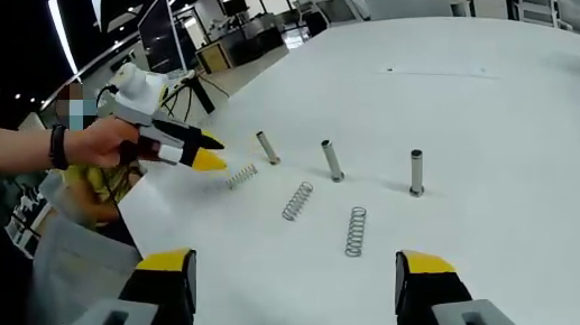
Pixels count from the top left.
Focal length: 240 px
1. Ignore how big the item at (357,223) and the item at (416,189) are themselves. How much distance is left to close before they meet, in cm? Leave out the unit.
5.5
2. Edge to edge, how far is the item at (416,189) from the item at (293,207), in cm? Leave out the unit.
12.4
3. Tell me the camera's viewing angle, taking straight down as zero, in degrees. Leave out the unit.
53
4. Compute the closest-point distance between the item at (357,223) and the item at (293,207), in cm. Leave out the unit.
6.4
